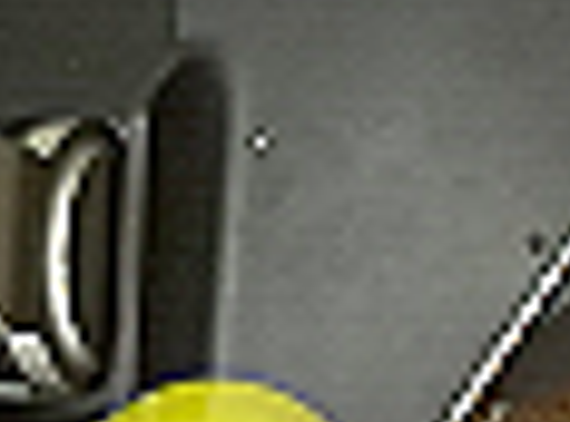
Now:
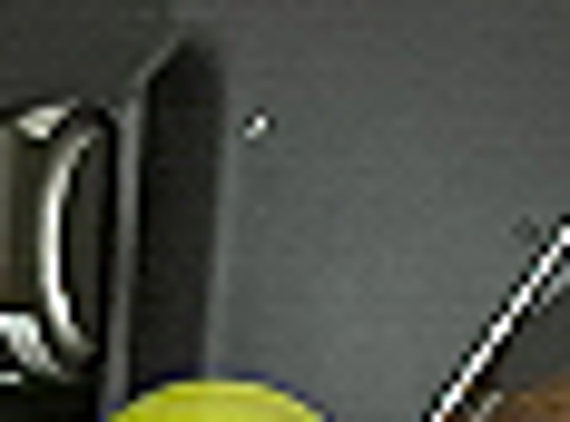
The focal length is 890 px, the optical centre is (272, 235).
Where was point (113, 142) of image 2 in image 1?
[119, 160]
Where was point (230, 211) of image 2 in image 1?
[237, 226]
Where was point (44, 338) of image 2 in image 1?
[53, 359]
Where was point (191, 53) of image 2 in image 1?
[193, 70]
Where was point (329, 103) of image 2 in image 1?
[334, 116]
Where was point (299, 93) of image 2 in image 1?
[304, 107]
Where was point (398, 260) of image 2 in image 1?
[405, 274]
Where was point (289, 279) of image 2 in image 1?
[297, 295]
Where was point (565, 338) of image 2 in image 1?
out of view
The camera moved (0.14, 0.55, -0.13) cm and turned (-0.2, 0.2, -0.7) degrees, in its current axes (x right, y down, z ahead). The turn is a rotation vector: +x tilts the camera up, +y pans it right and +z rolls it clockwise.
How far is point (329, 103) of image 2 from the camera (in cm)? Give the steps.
Same point in image 1: (334, 116)
Lens distortion: small
With the camera's turn undone = (334, 116) rotated by (0.2, -0.2, 0.7) degrees = (332, 114)
Parallax in y = 114 - 103 = 11 px
Pixels from centre = 114 - 235 = -121 px
Depth = (focal length * move down - pixels from centre * move ahead) / parallax = (890 * 0.55 - (-121) * (-0.13)) / 11 = (489.5 - 15.73) / 11 = 473.77 / 11 = 43.1 cm
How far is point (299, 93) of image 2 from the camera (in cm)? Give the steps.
Same point in image 1: (304, 107)
Lens distortion: small
With the camera's turn undone = (304, 107) rotated by (0.2, -0.2, 0.7) degrees = (302, 104)
Parallax in y = 104 - 93 = 11 px
Pixels from centre = 104 - 235 = -131 px
Depth = (focal length * move down - pixels from centre * move ahead) / parallax = (890 * 0.55 - (-131) * (-0.13)) / 11 = (489.5 - 17.03) / 11 = 472.47 / 11 = 43.0 cm
